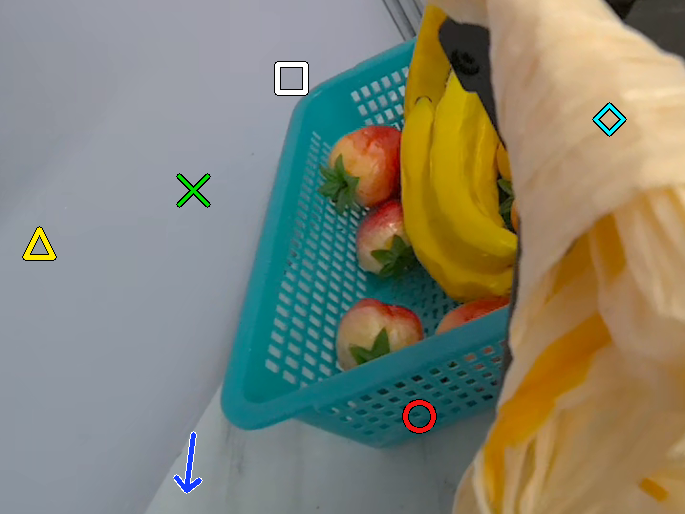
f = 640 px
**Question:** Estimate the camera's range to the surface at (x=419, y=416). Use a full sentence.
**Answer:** The depth at the surface at (x=419, y=416) is 40.1 centimeters.

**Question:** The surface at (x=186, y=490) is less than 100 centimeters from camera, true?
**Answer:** Yes

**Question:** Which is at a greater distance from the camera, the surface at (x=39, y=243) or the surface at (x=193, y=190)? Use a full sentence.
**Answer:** Seen from the camera, of the surface at (x=39, y=243) and the surface at (x=193, y=190) the further one is the surface at (x=193, y=190).

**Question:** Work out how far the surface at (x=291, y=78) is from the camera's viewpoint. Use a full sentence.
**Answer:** Measured from the camera, the surface at (x=291, y=78) is 69.2 centimeters away.

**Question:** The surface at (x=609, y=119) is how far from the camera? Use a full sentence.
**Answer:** The camera's distance to the surface at (x=609, y=119) comes out to 7.2 centimeters.

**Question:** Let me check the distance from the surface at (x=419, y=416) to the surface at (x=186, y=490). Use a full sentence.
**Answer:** The distance separating the surface at (x=419, y=416) and the surface at (x=186, y=490) is roughly 20.9 centimeters.

